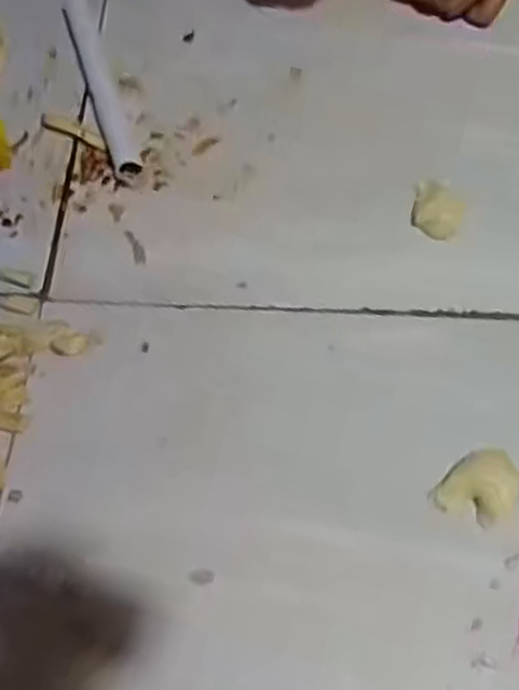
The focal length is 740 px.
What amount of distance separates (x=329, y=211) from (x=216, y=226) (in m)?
0.100

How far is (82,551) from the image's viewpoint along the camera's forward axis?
534 mm

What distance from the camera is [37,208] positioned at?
672mm

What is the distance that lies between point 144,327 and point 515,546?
33.1cm

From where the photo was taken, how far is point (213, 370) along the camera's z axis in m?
0.586

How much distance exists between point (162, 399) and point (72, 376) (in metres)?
0.075

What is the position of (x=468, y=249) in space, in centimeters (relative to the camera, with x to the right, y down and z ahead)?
(17.8, -7.9, 64.4)

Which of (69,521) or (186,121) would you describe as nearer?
(69,521)

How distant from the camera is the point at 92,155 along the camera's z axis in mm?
696

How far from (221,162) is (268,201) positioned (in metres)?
0.061

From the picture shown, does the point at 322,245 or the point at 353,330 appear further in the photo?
the point at 322,245

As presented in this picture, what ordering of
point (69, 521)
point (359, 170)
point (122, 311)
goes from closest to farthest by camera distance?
point (69, 521), point (122, 311), point (359, 170)

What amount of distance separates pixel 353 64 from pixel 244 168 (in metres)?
0.151

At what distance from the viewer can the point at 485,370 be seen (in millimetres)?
571

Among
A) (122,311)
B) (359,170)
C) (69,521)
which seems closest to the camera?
(69,521)

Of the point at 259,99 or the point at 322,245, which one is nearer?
the point at 322,245

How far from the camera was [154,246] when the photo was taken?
0.652 m

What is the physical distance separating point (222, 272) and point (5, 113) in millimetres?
275

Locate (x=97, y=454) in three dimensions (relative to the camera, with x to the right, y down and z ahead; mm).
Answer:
(-125, 85, 559)

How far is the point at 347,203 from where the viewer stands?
0.665 meters

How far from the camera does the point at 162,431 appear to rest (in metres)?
0.568

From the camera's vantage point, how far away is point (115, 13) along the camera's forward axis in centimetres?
78.4

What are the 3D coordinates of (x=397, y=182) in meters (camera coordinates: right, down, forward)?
(0.121, -0.140, 0.671)
